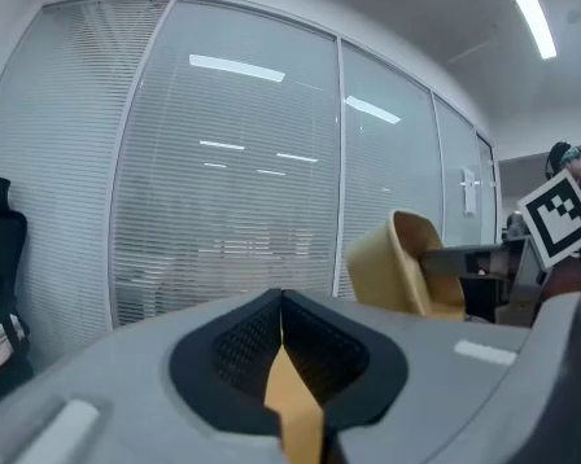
Along the camera's viewing axis, pixel column 151, row 254 is 74.1 cm out.
From the lens, pixel column 457, row 143 is about 155.9 cm away.
Pixel column 151, row 254 and pixel column 206, row 56 sit about 100.8 cm from each other.
